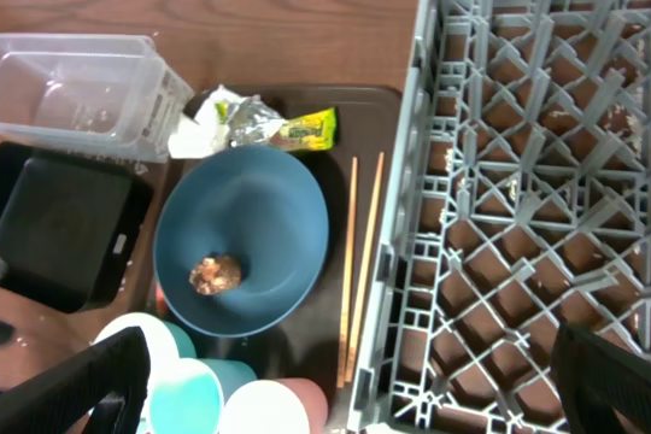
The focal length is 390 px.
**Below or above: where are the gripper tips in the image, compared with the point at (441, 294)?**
Below.

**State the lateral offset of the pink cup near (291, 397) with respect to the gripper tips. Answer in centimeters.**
Left 5.1 centimeters.

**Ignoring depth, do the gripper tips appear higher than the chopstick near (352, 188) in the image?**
No.

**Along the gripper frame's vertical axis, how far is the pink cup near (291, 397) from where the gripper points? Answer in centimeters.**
Down 19.1 centimeters.

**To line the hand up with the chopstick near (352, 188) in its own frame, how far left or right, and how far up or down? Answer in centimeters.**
Left 0.3 centimeters, then down 8.1 centimeters.

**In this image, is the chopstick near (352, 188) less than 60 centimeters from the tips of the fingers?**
Yes.

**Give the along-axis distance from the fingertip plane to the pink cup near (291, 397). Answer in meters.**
0.151 meters.

